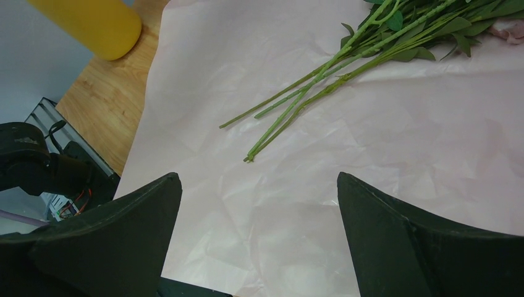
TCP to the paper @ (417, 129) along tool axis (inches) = 4.6
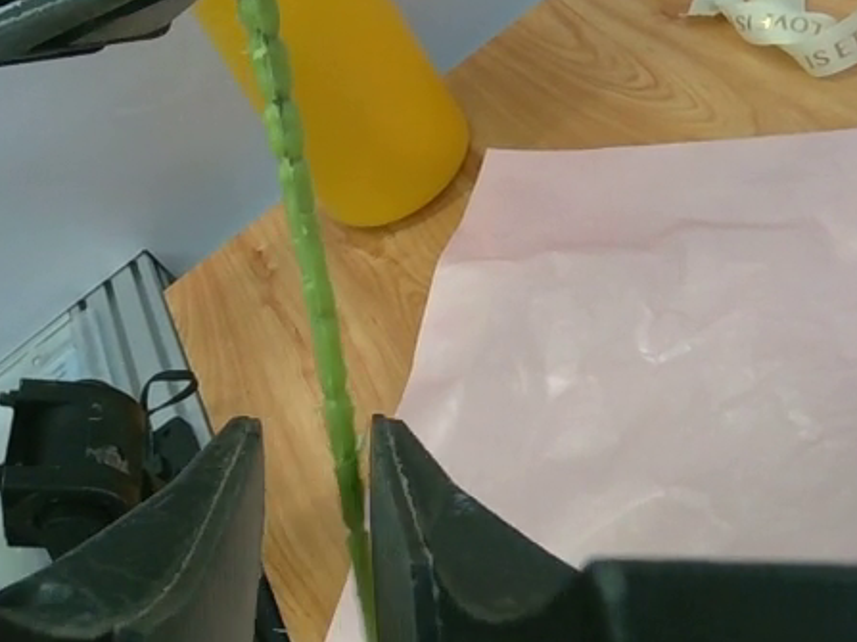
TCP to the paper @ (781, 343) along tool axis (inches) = 6.7
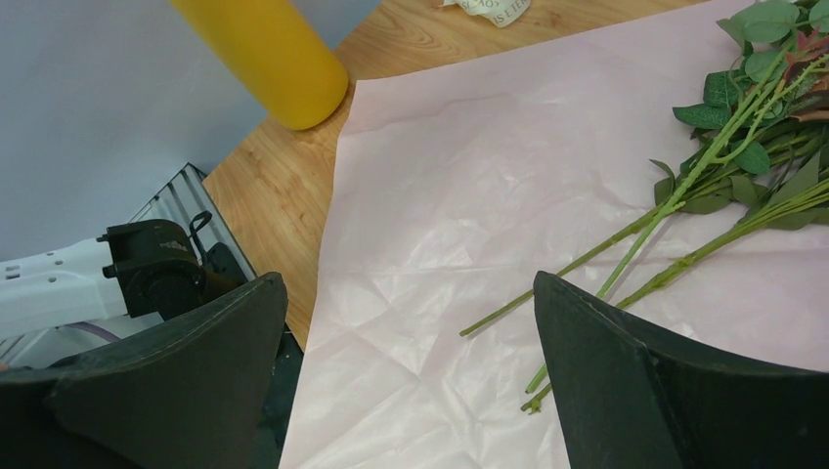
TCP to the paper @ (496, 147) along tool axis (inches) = 10.5
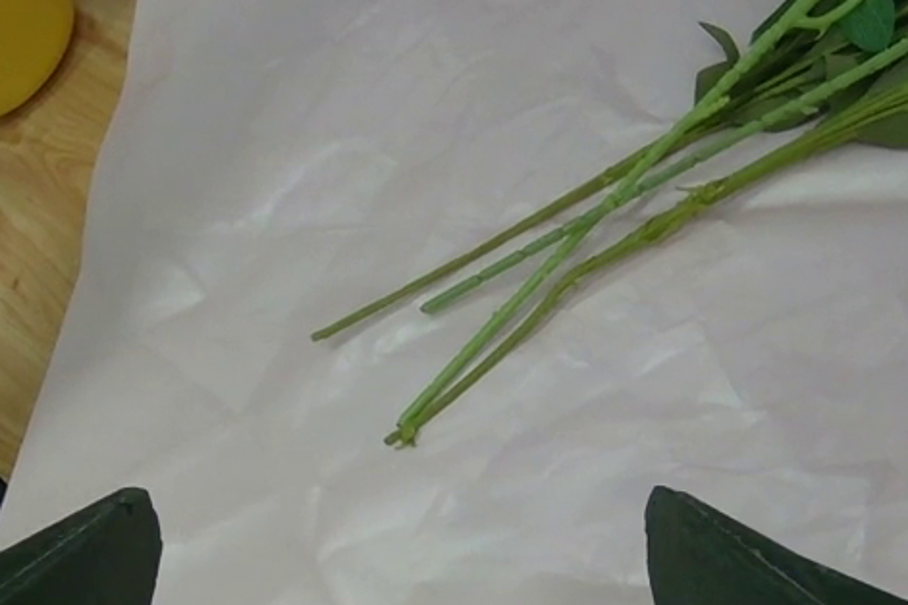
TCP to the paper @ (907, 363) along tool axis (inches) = 4.6
